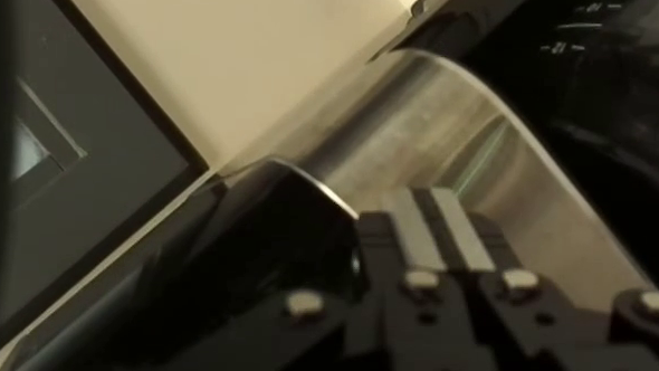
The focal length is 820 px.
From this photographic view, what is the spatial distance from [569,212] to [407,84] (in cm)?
4.6

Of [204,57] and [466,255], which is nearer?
[466,255]

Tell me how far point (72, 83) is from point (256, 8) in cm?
14.2

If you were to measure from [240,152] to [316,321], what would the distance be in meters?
0.458

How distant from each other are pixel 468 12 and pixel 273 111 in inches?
13.69

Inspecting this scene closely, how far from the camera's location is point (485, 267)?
141 mm

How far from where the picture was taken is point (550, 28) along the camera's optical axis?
0.254 meters

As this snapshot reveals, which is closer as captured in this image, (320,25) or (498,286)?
(498,286)

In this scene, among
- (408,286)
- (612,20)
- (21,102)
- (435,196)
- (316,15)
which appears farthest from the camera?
(316,15)

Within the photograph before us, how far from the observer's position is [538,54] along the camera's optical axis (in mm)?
252

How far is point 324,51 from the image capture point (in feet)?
1.961

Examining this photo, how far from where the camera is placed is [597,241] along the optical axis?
0.622 ft

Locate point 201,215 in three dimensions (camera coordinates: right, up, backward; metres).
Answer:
(-0.031, -0.007, -0.193)

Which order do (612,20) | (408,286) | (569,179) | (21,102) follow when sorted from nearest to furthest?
(408,286) < (569,179) < (612,20) < (21,102)

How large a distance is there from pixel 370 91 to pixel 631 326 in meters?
0.091

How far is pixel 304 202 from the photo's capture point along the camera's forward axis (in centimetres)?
18.3

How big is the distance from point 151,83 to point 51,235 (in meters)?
0.122

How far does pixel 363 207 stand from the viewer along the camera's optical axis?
0.582 ft

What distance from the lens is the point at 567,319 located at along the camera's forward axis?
12.4 cm

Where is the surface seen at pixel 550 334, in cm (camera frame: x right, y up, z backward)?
(3.1, -2.1, -11.7)

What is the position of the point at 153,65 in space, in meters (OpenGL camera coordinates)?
(-0.121, 0.083, -0.555)

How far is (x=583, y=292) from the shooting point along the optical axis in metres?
0.188
